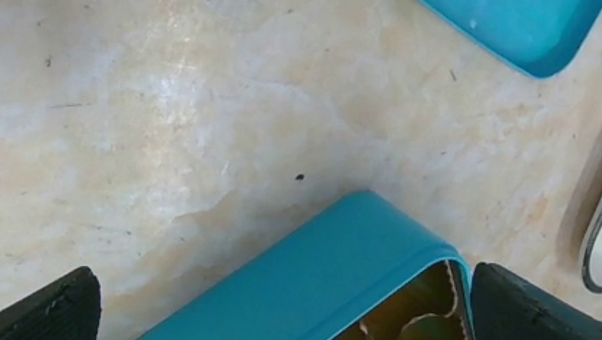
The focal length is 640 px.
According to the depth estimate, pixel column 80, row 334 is 131 mm from the camera.
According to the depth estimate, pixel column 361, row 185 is 300 mm from the camera.
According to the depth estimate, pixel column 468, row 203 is 347 mm from the camera.
